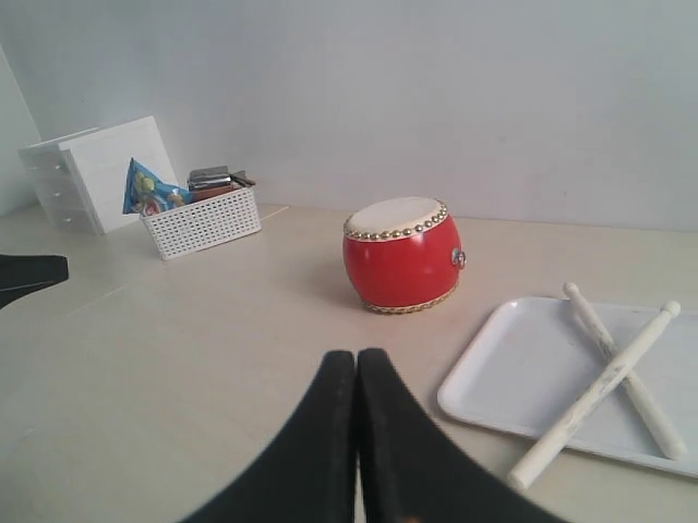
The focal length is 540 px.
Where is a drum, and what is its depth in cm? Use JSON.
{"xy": [401, 256], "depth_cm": 57.6}
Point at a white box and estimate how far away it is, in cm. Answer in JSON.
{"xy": [104, 170], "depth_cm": 132.1}
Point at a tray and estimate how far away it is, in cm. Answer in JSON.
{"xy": [514, 371], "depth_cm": 47.5}
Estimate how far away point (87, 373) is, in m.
0.659
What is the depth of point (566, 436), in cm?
37.3
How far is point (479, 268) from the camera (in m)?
0.679
